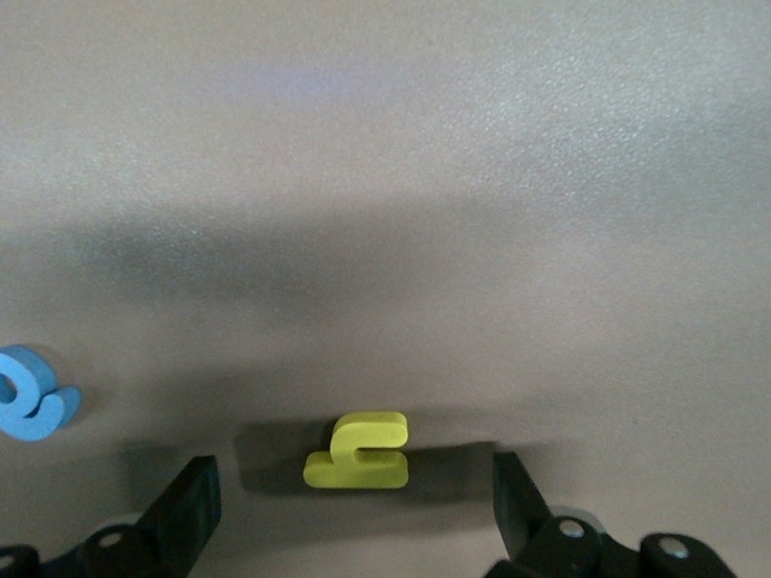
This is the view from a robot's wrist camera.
If the photo were cut vertically halfway between the small yellow letter near (358, 452) and the blue letter near (31, 394), would the small yellow letter near (358, 452) be on the left or right piece?
Right.
After a 90-degree counterclockwise rotation of the image, is the blue letter near (31, 394) positioned below or above the small yellow letter near (358, 452)?
Below.
